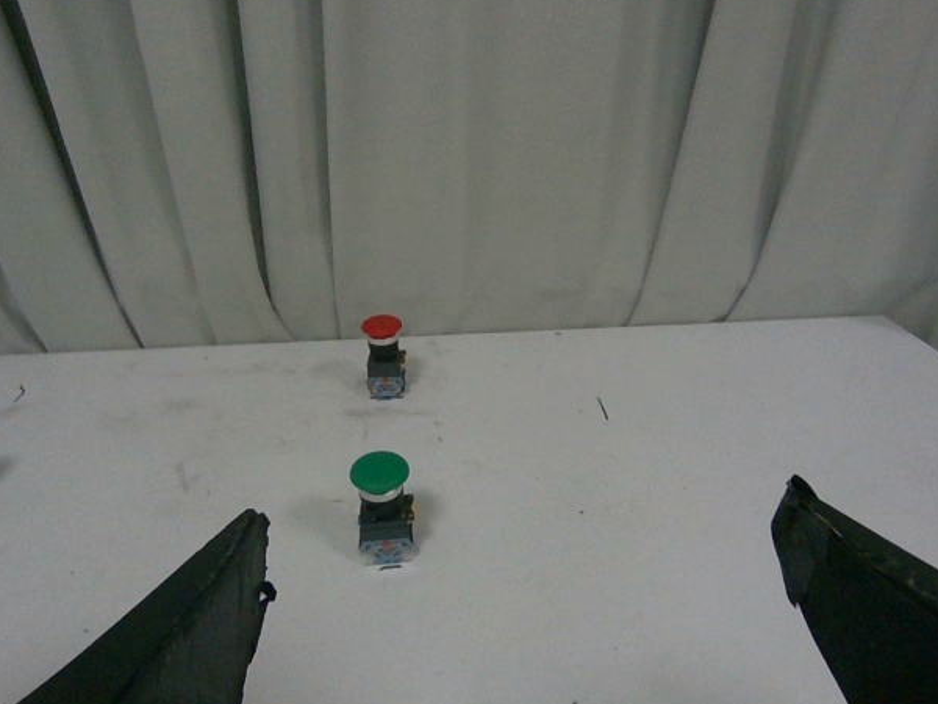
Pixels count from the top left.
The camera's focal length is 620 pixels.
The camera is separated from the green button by 40.3 cm.
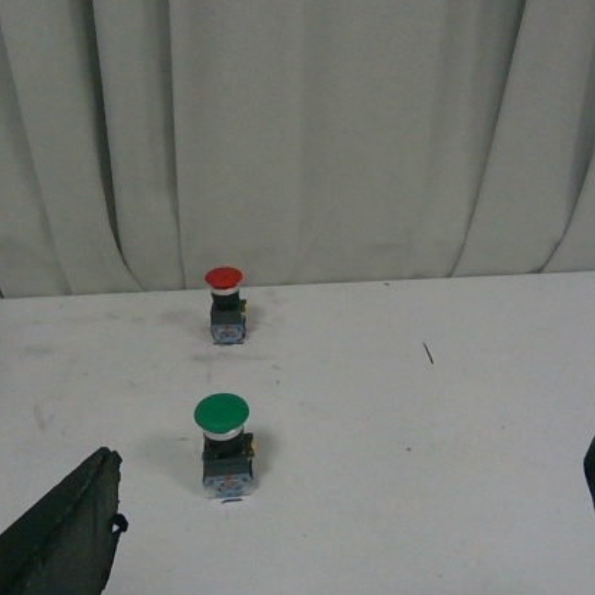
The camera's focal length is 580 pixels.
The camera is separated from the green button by 40.2 cm.
